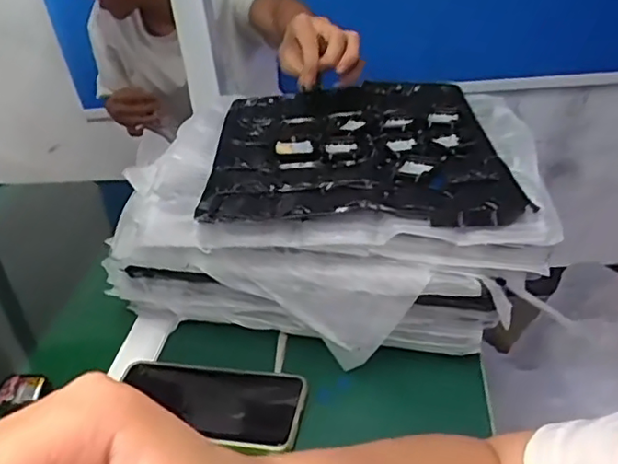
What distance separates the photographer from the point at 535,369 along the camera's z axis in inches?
31.78

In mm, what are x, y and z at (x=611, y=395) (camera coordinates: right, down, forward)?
(364, 197, 741)

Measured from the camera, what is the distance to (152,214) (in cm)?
51.3

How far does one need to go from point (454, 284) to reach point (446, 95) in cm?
22.5

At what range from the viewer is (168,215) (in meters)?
0.510

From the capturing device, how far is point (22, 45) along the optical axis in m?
1.222

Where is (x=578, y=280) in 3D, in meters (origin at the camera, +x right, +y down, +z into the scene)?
(0.398, 0.071, 0.908)

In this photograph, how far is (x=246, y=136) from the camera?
23.61 inches

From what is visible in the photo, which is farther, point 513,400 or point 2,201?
point 2,201

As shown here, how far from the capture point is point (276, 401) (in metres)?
0.578

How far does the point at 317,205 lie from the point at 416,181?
0.083 metres

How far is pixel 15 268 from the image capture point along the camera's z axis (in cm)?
92.8

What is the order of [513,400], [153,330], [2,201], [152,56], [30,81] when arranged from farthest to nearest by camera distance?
[30,81] → [152,56] → [2,201] → [513,400] → [153,330]

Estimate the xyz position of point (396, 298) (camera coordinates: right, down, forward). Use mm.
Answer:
(69, 53, 484)

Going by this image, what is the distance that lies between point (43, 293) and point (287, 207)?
2.038 ft

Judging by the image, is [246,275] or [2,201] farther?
[2,201]

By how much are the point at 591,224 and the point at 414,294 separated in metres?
0.978

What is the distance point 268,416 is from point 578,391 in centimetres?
40.9

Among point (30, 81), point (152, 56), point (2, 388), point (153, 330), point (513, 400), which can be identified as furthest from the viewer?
point (30, 81)

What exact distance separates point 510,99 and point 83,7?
2.411 ft

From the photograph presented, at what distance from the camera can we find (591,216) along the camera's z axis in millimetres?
1300

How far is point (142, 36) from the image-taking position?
99.2 centimetres

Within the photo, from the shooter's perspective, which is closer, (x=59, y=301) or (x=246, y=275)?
(x=246, y=275)
